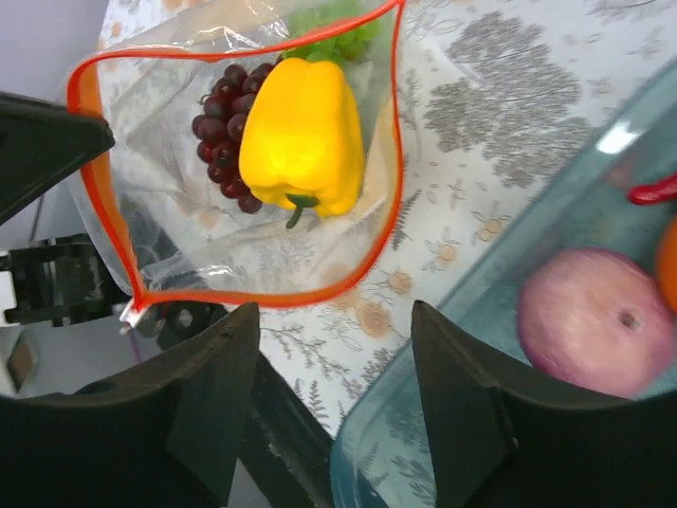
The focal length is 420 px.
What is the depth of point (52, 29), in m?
0.52
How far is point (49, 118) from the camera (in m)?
0.16
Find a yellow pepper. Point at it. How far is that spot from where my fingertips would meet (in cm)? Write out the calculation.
Where the fingertips would meet: pixel (335, 312), depth: about 14.9 cm
Yellow pepper: pixel (302, 152), depth: about 23.7 cm
Forward = object depth - fingertip depth = 23.7 - 14.9 = 8.8 cm
Right of the fingertips: about -2.0 cm
Down from the fingertips: about -7.9 cm
Total distance = sqrt(forward^2 + right^2 + down^2) = sqrt(8.8^2 + (-2.0)^2 + (-7.9)^2) = 12.0 cm
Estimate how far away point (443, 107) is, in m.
0.29
